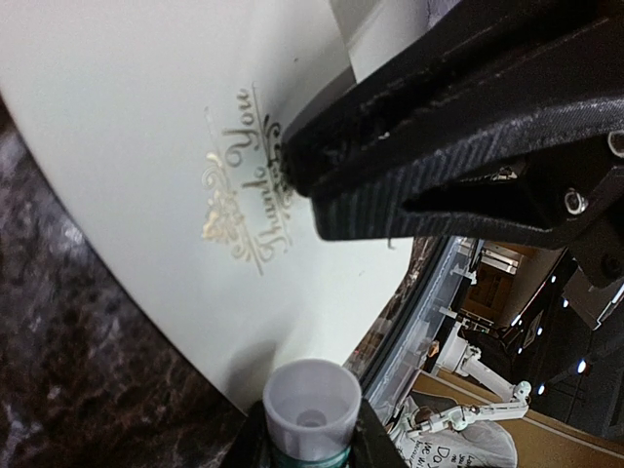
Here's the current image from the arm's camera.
Judging by depth only, is point (271,28) nearer to the viewer than point (533,163)? Yes or no?
Yes.
Which object lies further away from the lens, point (321,93) or point (445,350)?
It's point (445,350).
Depth of point (368,428) from the viewer?
About 0.072 meters.
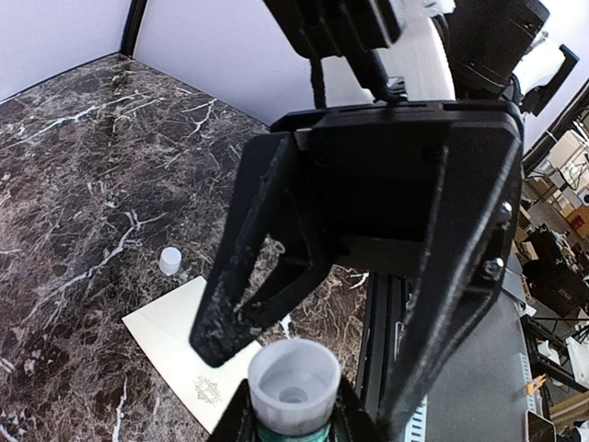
Judging by depth only, is point (153,297) nearer to the viewer than point (481,227)? Yes or no?
No.
Which object lies further away from the lens, point (140,129) or point (290,182)?
It's point (140,129).
Depth of point (414,168) from the viewer?
About 0.097 meters.
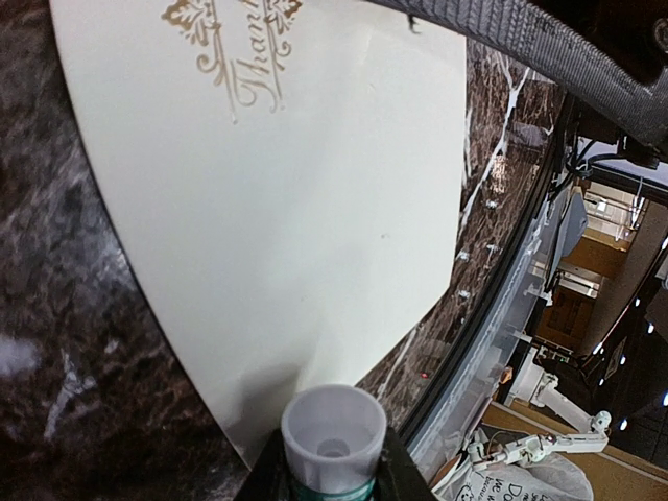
Judging by depth only, is point (499,37) nearer to the viewer than point (545,234)? Yes or no?
Yes.
Which object lies further away from the lens, point (414,43) or point (468,228)?
It's point (468,228).
Depth of point (16,211) from the viewer?
About 0.033 meters.
